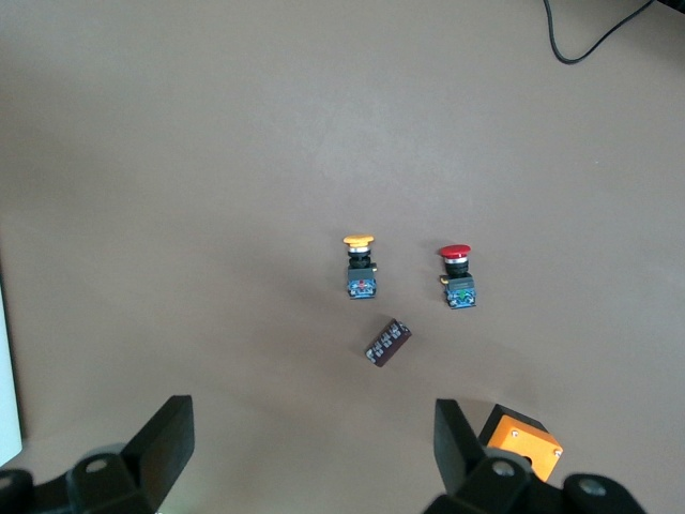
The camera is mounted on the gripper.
Q: camera to the surface at [90, 387] distance pls
Tell me briefly.
A: That's 59cm.
Q: How far is the small dark block at pixel [389, 341] from me, looking through this camera? Tell me briefly.
A: Roughly 54cm from the viewpoint.
Q: Give me the depth of the red-capped button at pixel [457, 268]. Tell me briefly.
A: It's roughly 53cm from the lens.
Q: Could you estimate how far the yellow-capped button at pixel [360, 263] is from the camera? Tell me briefly.
A: The yellow-capped button at pixel [360, 263] sits about 53cm away.
